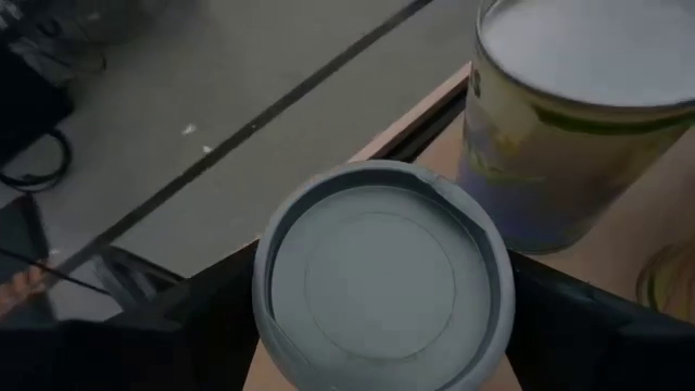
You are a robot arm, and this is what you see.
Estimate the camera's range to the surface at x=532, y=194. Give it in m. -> 0.122 metres
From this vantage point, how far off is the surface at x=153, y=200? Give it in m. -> 1.423 metres
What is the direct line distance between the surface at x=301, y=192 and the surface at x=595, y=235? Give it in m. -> 0.146 metres
